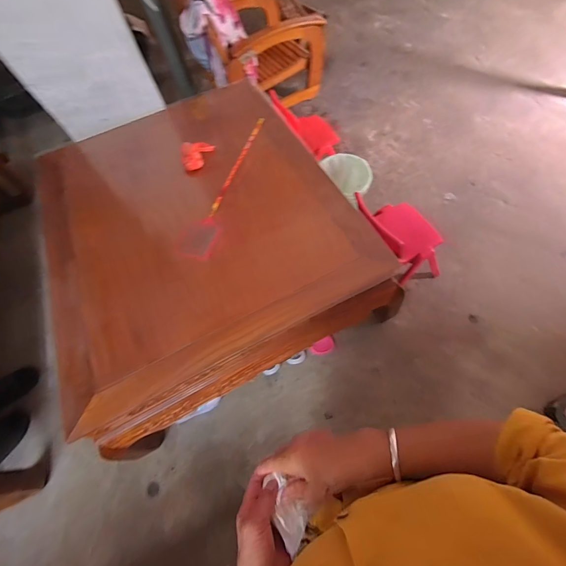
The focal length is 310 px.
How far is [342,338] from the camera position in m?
1.390

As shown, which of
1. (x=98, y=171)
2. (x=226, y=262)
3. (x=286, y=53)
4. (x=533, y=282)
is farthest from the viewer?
(x=286, y=53)

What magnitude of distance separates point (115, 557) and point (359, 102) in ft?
8.765

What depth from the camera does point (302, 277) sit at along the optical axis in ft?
3.508

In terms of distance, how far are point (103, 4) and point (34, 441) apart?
77.97 inches

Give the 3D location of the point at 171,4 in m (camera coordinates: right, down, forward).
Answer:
(-0.601, -1.520, 1.581)

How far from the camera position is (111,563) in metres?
1.152

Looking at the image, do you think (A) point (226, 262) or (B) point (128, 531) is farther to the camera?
(B) point (128, 531)

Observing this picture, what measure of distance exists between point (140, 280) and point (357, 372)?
36.03 inches

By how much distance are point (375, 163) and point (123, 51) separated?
59.55 inches

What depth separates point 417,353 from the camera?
136.3 cm

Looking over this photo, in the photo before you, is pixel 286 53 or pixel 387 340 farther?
pixel 286 53

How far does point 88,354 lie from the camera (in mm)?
955

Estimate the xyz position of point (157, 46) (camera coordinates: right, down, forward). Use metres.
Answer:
(-0.929, -1.775, 2.207)

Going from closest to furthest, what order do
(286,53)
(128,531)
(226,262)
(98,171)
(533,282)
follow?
1. (226,262)
2. (128,531)
3. (98,171)
4. (533,282)
5. (286,53)

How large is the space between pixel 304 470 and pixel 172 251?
2.876 ft

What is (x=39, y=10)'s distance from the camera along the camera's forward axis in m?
1.349

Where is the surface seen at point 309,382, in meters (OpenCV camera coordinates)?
(0.113, 0.400, 1.324)

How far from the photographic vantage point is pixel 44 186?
1208 millimetres

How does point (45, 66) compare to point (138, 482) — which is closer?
point (138, 482)

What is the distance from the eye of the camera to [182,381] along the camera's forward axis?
976mm

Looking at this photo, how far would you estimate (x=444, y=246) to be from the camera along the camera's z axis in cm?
148.4

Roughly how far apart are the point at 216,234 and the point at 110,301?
15.86 inches
